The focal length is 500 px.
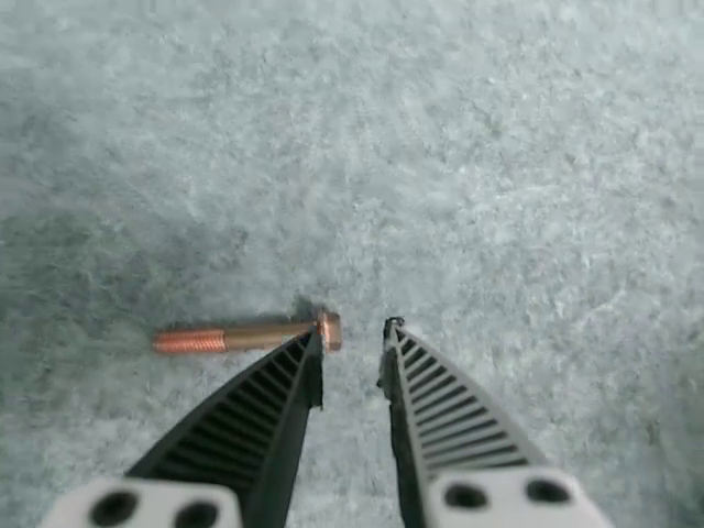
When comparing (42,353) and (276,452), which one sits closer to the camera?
(276,452)

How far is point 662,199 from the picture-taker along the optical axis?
250mm

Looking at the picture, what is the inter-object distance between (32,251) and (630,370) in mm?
263

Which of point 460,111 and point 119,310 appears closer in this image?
point 119,310

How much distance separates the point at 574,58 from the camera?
10.75 inches

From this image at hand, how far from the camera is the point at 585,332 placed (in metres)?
0.224

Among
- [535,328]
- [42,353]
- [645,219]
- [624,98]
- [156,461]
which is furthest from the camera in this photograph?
[624,98]

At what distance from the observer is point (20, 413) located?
0.190 metres

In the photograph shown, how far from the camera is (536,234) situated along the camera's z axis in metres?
0.237

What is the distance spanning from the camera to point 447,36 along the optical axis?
0.881ft

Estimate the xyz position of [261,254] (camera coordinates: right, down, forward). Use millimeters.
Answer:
(-40, -4, 220)

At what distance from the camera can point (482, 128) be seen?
253 mm

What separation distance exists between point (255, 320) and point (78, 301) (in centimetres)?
7.2

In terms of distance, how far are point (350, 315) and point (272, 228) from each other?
0.173ft

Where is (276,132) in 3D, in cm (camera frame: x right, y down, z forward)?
(-3.6, -6.3, 23.9)

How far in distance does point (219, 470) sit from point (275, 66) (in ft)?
0.705

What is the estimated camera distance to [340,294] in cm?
21.8

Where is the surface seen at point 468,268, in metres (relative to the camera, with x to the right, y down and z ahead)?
(0.053, 0.003, 0.228)

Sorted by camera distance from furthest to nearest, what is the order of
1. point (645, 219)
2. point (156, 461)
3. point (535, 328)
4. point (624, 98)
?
point (624, 98), point (645, 219), point (535, 328), point (156, 461)

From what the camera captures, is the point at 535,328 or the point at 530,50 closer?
the point at 535,328

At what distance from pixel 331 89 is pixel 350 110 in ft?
0.049

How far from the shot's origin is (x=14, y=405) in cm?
19.1

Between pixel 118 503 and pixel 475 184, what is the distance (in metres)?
0.207
